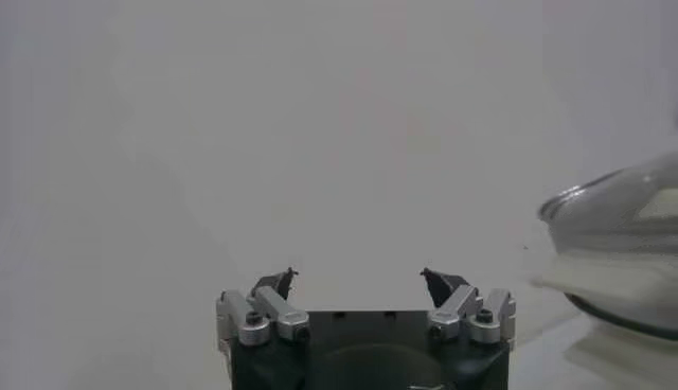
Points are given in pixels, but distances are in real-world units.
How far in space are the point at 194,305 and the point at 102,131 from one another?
21.3cm

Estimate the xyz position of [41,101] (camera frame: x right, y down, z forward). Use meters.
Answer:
(-0.304, -0.097, 0.351)

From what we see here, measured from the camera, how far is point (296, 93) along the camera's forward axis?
412 mm

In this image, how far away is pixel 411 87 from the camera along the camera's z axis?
446 millimetres

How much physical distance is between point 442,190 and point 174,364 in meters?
0.387

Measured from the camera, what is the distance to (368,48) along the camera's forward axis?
43.1 cm

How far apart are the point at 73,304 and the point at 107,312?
0.034 m

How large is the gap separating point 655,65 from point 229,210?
685 mm

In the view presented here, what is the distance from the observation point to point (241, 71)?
395mm

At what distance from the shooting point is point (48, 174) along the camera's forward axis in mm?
357

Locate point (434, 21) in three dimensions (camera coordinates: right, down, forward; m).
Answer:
(0.123, -0.228, 0.453)

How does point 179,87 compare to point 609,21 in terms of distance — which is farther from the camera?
point 609,21

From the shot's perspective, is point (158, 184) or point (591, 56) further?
point (591, 56)

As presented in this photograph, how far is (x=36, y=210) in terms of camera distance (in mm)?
356

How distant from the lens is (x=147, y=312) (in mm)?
385

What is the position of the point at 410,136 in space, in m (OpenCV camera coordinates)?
(0.090, -0.077, 0.448)

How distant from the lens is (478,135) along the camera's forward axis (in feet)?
1.553

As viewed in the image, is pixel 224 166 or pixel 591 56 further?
pixel 591 56

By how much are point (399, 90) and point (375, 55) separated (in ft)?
0.173

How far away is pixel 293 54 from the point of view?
408 millimetres

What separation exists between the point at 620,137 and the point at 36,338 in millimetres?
814
